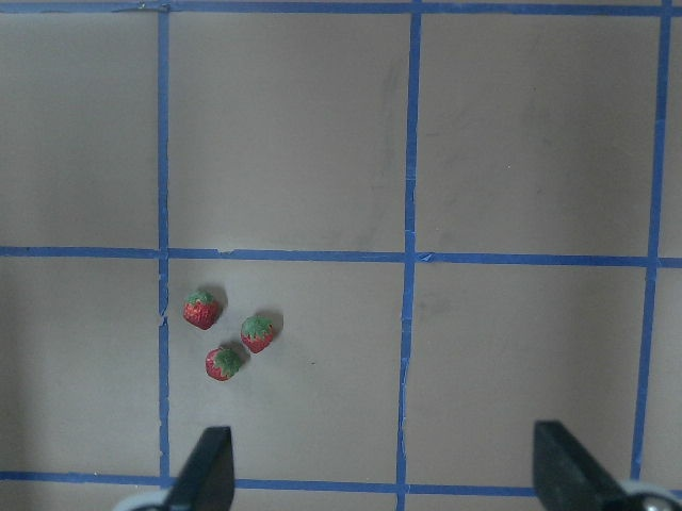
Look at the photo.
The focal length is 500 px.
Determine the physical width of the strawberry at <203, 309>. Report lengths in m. 0.033 metres.
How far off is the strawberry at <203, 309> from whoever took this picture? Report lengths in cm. 46.9 centimetres.
